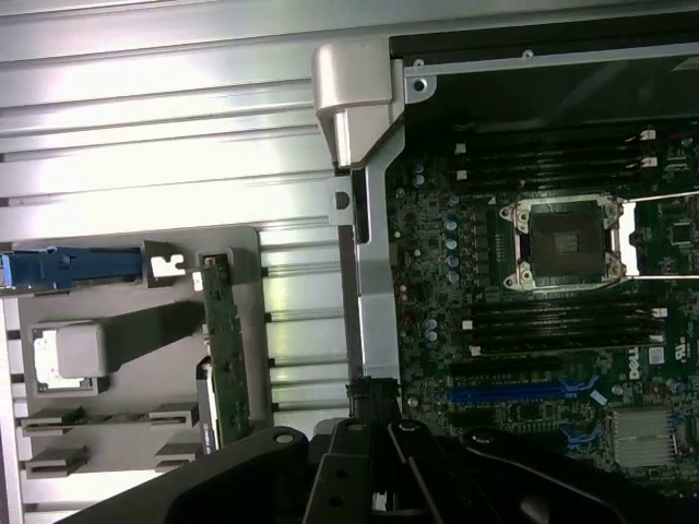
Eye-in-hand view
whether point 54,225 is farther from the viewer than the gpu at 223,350 Yep
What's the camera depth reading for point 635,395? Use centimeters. 34.3 cm
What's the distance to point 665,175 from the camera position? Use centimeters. 33.7 cm
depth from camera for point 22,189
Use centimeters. 38.3 cm
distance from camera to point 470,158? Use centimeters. 33.7 cm
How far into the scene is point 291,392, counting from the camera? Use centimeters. 37.3 cm
